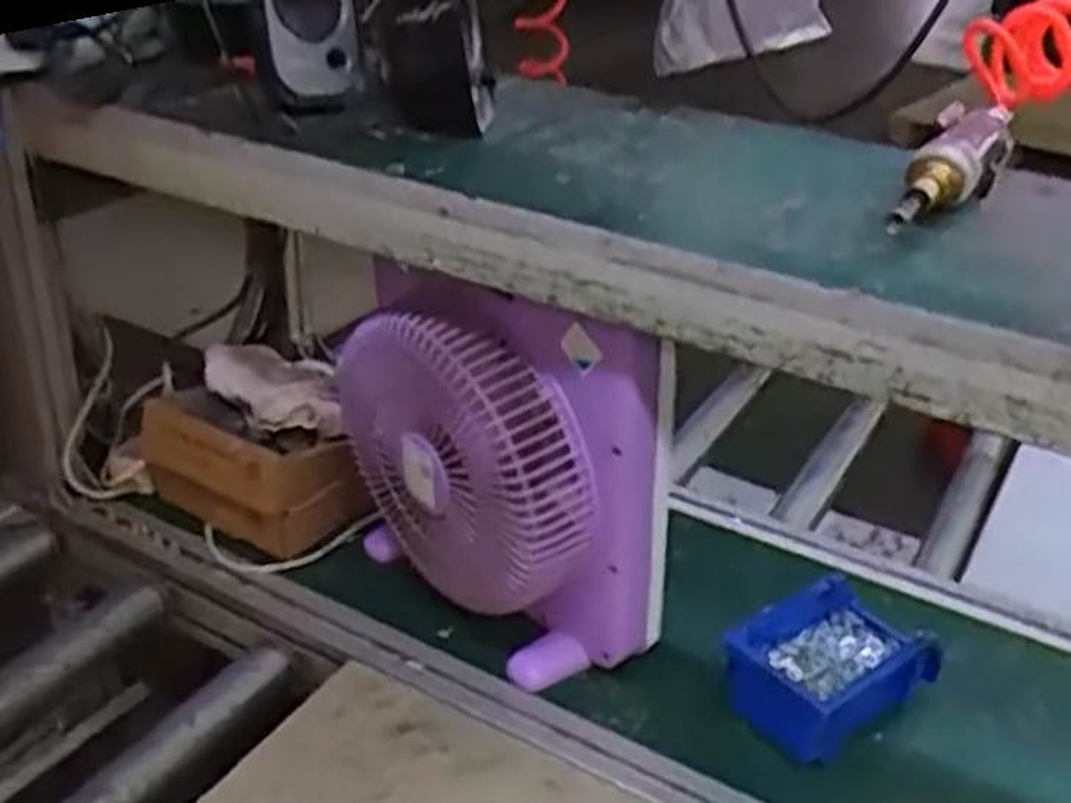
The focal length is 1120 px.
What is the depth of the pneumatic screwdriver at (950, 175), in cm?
72.7
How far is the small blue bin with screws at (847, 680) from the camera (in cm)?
87.6
